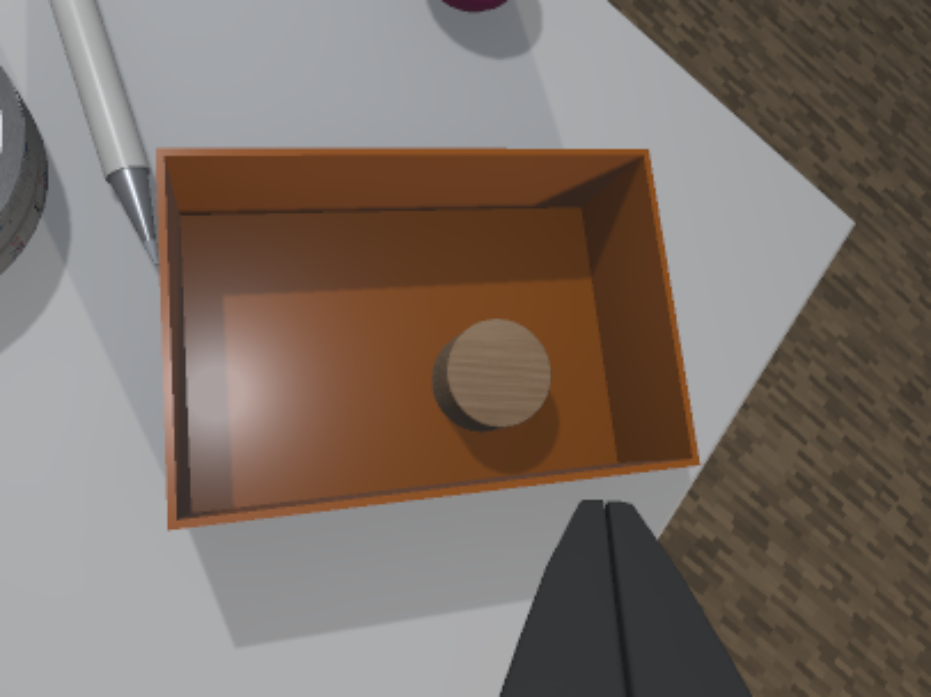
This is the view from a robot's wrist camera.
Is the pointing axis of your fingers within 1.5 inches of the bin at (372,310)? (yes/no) No
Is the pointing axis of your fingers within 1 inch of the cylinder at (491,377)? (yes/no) No
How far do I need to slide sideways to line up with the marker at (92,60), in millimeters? 144 to the left
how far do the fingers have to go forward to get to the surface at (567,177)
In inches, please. 5.4
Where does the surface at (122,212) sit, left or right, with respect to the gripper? left
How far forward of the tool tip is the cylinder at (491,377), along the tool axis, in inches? 3.5
